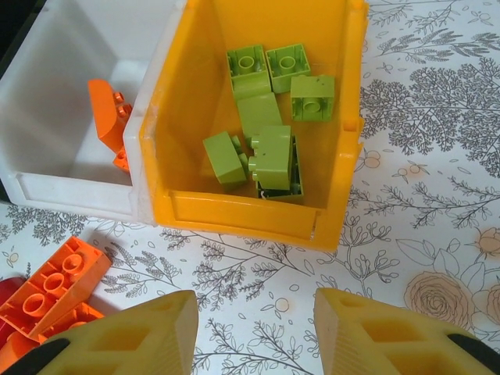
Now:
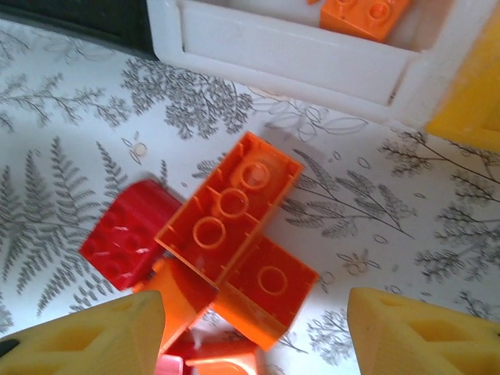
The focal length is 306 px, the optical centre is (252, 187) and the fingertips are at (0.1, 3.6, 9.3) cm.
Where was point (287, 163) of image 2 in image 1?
[94, 252]
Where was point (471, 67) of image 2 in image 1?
[150, 192]
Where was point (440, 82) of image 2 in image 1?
[144, 201]
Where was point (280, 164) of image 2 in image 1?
[91, 253]
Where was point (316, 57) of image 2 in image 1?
[93, 194]
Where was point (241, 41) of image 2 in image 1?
[55, 191]
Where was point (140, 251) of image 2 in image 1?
out of view
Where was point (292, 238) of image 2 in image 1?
[108, 302]
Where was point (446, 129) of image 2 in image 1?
[161, 221]
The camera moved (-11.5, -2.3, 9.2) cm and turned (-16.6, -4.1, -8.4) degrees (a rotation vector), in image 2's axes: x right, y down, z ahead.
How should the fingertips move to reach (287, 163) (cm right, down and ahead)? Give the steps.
In image 1: (94, 252)
Lens distortion: small
With the camera's turn undone = (94, 252) rotated by (16.6, 4.1, 8.4) degrees = (121, 141)
Shift in x = 121 - 287 = -166 px
Pixels from centre = 121 - 252 = -131 px
Depth = (focal length * move right - pixels from centre * move ahead) / shift = (306 * (-11.5) - (-131) * 9.2) / (-166) = (-3519 - (-1205.2)) / (-166) = -2313.8 / (-166) = 13.9 cm
Right of the camera = (x - centre x) * depth / focal length = (287 - 252) * 13.9 / 306 = 1.6 cm
Down from the camera = (y - centre y) * depth / focal length = (163 - 187) * 13.9 / 306 = -1.1 cm
From the fingertips = (right, down, depth) - fingertips = (1.6, -1.1, 13.9) - (0.1, 3.6, 9.3) = (1.5, -4.7, 4.6) cm
Between the fingers? no
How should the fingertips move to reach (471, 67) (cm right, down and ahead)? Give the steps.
In image 1: (150, 192)
Lens distortion: small
With the camera's turn undone = (150, 192) rotated by (16.6, 4.1, 8.4) degrees = (177, 88)
Shift in x = 177 - 471 = -294 px
Pixels from centre = 177 - 252 = -75 px
Depth = (focal length * move right - pixels from centre * move ahead) / shift = (306 * (-11.5) - (-75) * 9.2) / (-294) = (-3519 - (-690)) / (-294) = -2829 / (-294) = 9.6 cm
Right of the camera = (x - centre x) * depth / focal length = (471 - 252) * 9.6 / 306 = 6.9 cm
Down from the camera = (y - centre y) * depth / focal length = (67 - 187) * 9.6 / 306 = -3.8 cm
From the fingertips = (right, down, depth) - fingertips = (6.9, -3.8, 9.6) - (0.1, 3.6, 9.3) = (6.8, -7.4, 0.3) cm
Between the fingers? no
